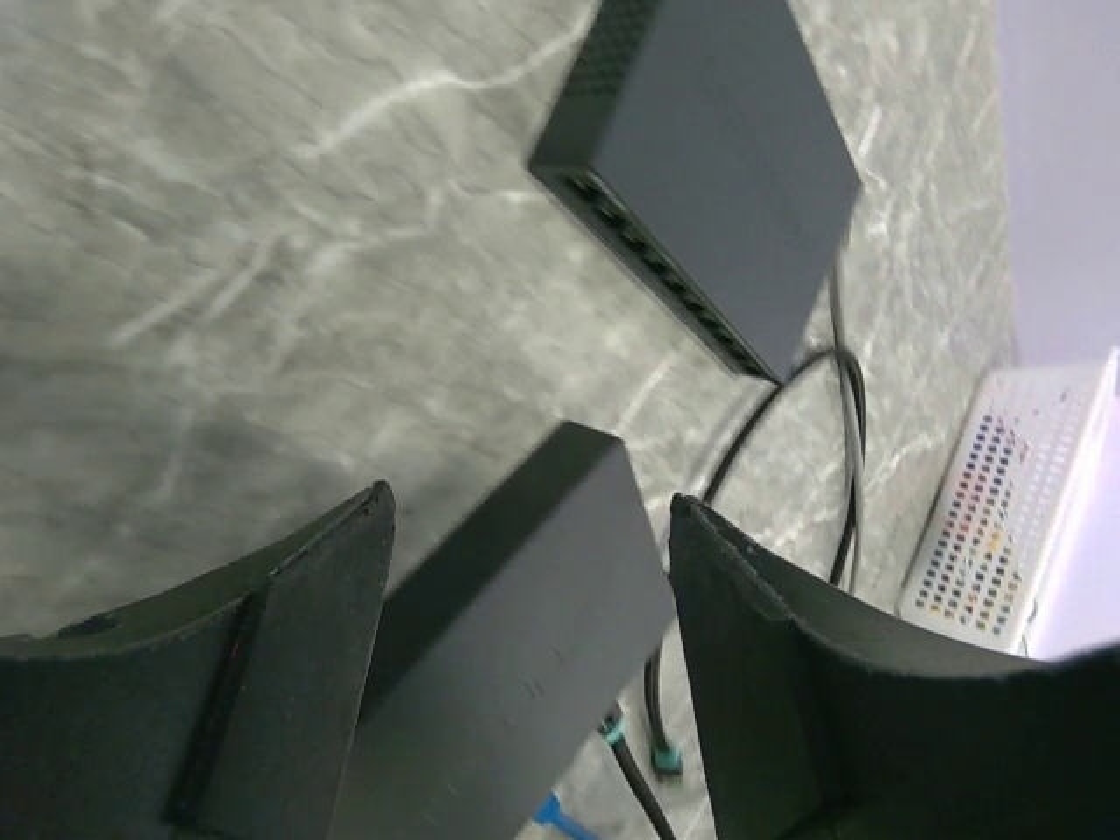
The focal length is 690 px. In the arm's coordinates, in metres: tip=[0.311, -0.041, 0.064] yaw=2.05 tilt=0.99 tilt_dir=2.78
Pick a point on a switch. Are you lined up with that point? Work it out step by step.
Switch: at (510, 650)
Going straight down, the gripper lands at: (388, 451)
Gap right in the image ≈ 0.023 m
Gap up in the image ≈ -0.063 m
Image right, in the arm's axes = (cos(yaw), sin(yaw)) = (cos(2.05), sin(2.05)) = (-0.461, 0.887)
Image up, in the arm's axes = (-sin(yaw), cos(yaw)) = (-0.887, -0.461)
Move = gap right × image right + gap up × image up = 0.023 × (-0.461, 0.887) + (-0.063) × (-0.887, -0.461) = (0.045, 0.049) m
New position = tip + move = (0.311, -0.041) + (0.045, 0.049) = (0.356, 0.008) m
Distance to move = √(0.045² + 0.049²) = 0.067 m
Lined up (within 0.02 m)? 0.067 ≥ 0.02, so no
